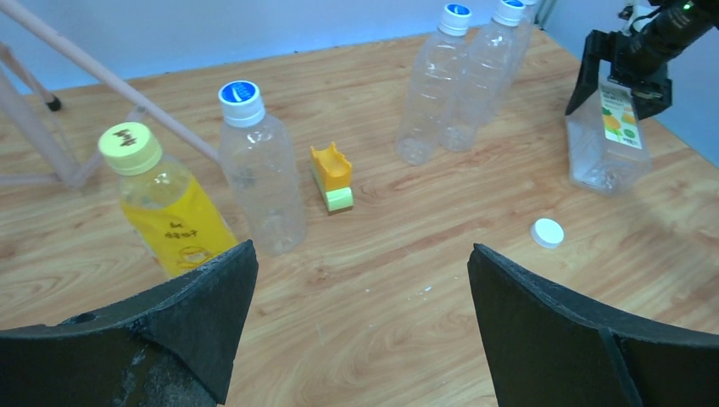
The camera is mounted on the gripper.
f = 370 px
If only the yellow bottle at (175, 220) can move, must it move right to line up with the gripper?
=> yes
How should the gripper move laterally to line up with the yellow cap at (128, 144): to the right or to the left?
=> left
With the yellow cap at (128, 144) as the reference, is the yellow bottle at (175, 220) down or up on screen?
=> down
